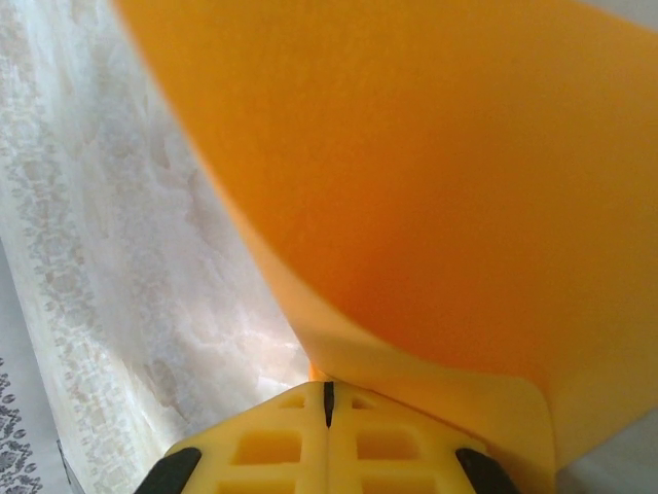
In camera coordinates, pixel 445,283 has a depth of 0.066 metres.
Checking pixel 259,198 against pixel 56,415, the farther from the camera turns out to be pixel 56,415.
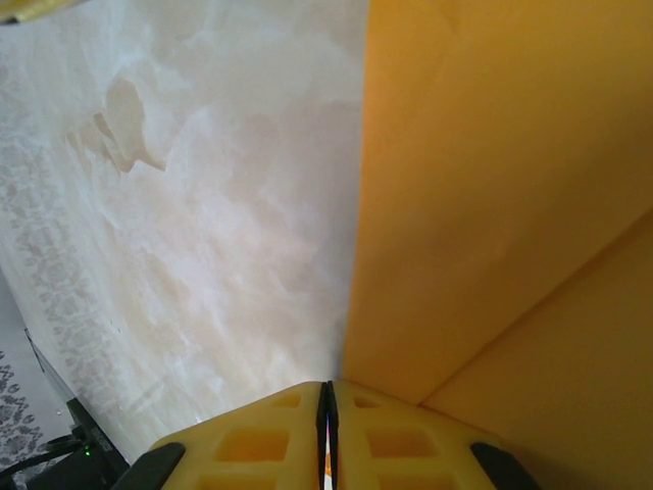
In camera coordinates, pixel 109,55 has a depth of 0.115 metres.
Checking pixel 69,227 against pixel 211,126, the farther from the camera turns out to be pixel 69,227.
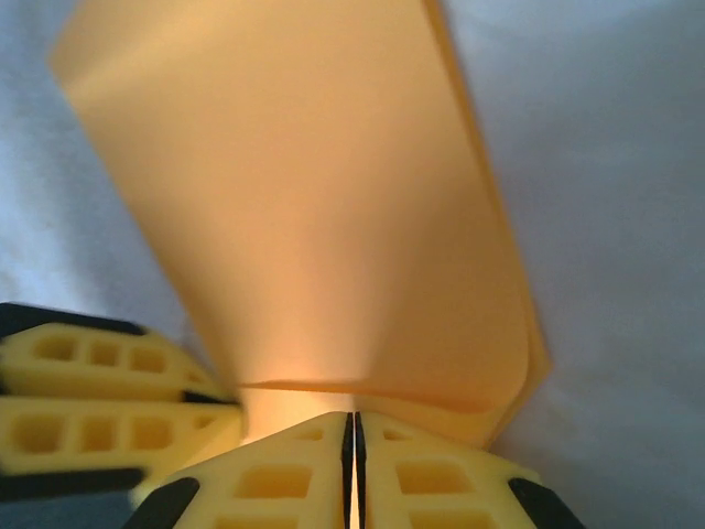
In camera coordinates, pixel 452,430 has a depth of 0.083 metres.
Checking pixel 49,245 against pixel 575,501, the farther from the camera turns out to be pixel 49,245.
